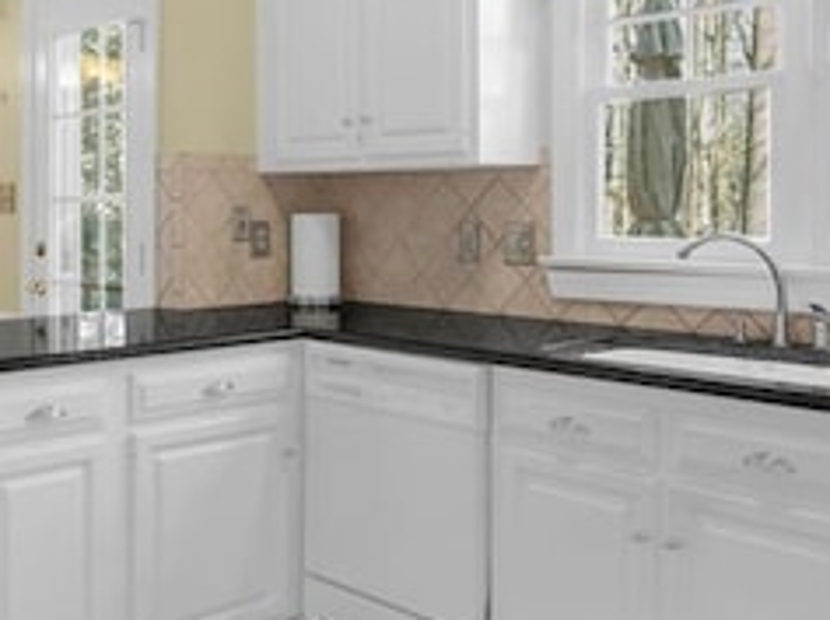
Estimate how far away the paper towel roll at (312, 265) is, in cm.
382.0
